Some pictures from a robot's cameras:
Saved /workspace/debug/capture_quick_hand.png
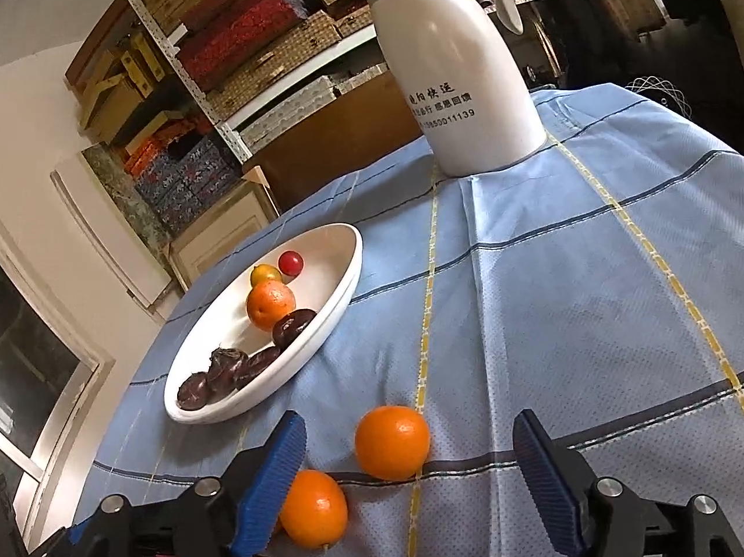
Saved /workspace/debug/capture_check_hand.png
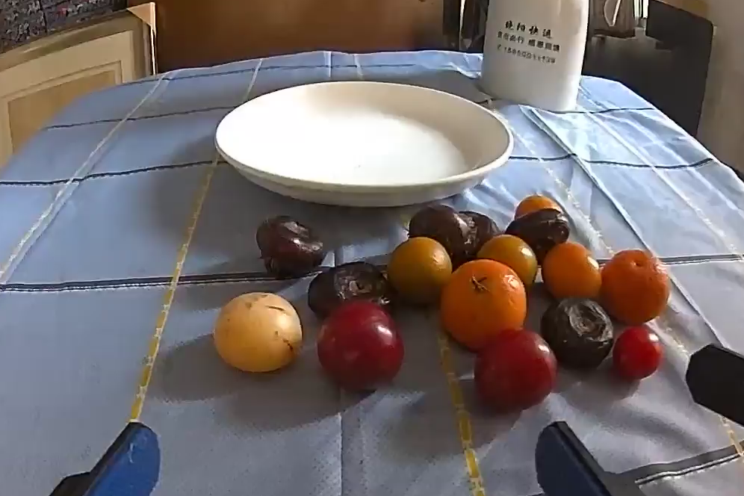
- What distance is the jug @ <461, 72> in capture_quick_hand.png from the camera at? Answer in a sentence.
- The z-distance from the camera to the jug @ <461, 72> in capture_quick_hand.png is 0.296 m.
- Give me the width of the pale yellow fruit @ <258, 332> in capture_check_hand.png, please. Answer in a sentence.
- The pale yellow fruit @ <258, 332> in capture_check_hand.png measures 0.044 m across.
